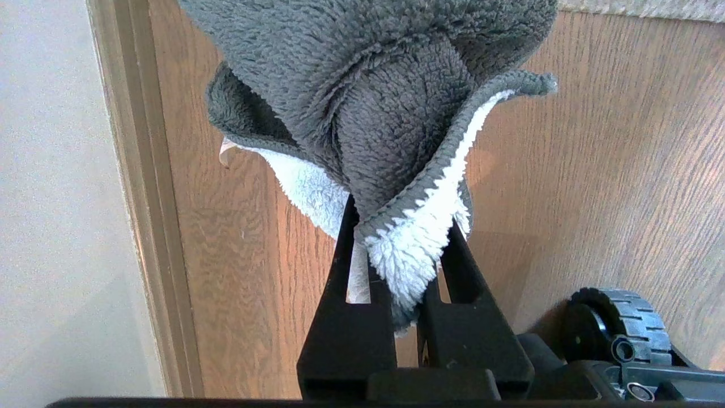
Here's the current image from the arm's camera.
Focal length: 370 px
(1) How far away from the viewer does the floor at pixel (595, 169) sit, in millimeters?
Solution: Approximately 470 mm.
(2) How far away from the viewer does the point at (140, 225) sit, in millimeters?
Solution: Approximately 433 mm.
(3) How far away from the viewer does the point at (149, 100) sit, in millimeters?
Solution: Approximately 417 mm.
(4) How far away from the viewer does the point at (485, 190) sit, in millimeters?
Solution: Approximately 484 mm.
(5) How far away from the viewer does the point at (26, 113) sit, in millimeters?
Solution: Approximately 284 mm.
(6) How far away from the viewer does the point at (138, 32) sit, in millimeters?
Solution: Approximately 387 mm.
